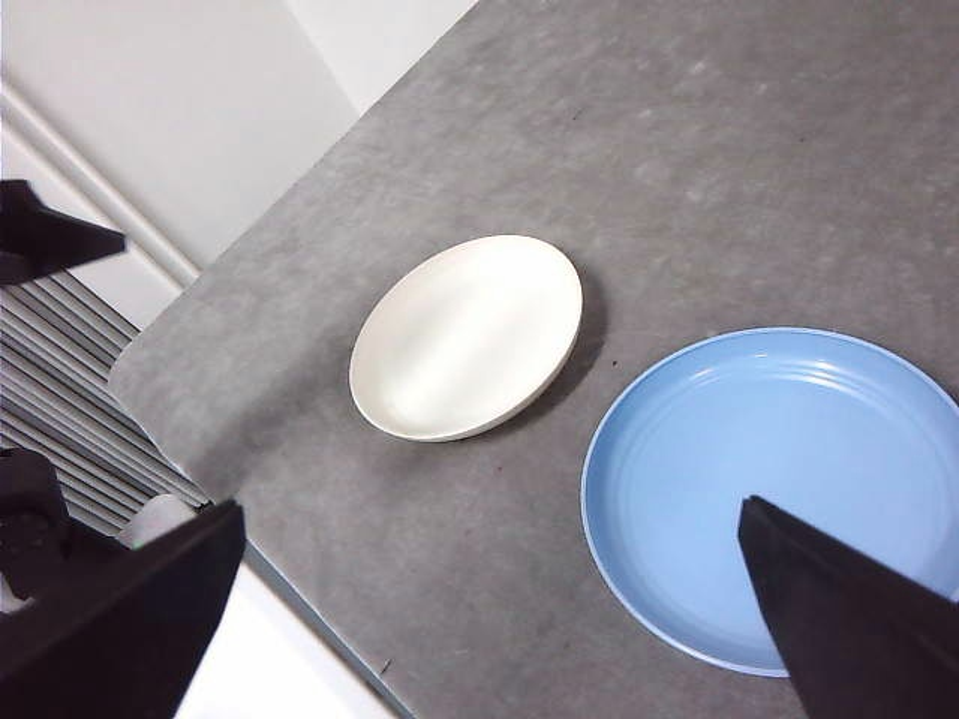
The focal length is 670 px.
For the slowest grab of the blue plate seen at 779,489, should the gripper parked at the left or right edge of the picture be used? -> Left
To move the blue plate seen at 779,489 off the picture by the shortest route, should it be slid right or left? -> Right
